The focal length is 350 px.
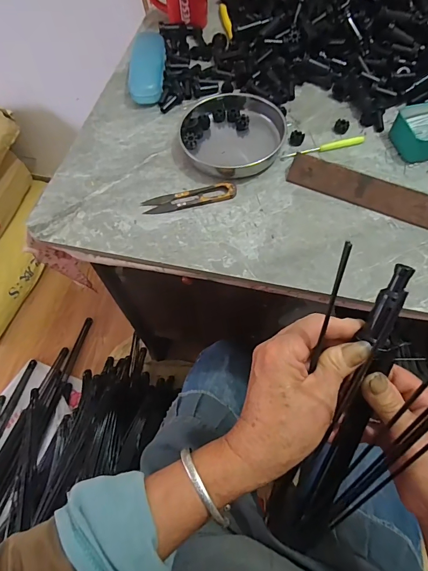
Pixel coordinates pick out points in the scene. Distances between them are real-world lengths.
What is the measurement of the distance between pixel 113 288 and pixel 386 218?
53.0 centimetres

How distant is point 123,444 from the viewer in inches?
34.07

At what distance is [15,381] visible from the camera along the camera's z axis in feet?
3.72

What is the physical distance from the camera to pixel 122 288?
2.409 ft

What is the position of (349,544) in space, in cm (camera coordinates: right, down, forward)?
(15.4, 29.5, 40.1)

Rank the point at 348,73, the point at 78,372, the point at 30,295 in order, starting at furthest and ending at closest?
the point at 30,295 → the point at 78,372 → the point at 348,73

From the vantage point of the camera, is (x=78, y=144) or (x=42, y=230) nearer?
(x=42, y=230)

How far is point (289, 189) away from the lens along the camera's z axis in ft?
1.49

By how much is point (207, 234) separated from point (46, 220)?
20.6 cm

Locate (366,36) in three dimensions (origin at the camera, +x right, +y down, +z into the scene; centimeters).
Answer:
(23.6, -38.4, 54.4)

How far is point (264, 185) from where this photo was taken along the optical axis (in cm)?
45.7

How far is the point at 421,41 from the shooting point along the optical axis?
1.740 ft

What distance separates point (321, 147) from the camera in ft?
1.59

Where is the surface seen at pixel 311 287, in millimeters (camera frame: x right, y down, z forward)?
(107, 3, 390)

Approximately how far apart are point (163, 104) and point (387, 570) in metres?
0.66

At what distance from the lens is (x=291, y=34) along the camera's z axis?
0.56 meters

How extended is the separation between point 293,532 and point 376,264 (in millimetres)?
297

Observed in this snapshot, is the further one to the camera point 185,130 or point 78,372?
point 78,372

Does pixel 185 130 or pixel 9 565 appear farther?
pixel 185 130

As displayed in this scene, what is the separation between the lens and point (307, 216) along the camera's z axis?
1.431ft

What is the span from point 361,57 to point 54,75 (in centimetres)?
138.2

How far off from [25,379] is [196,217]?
99.1cm

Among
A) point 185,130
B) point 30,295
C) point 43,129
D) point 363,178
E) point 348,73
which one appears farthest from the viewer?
point 43,129
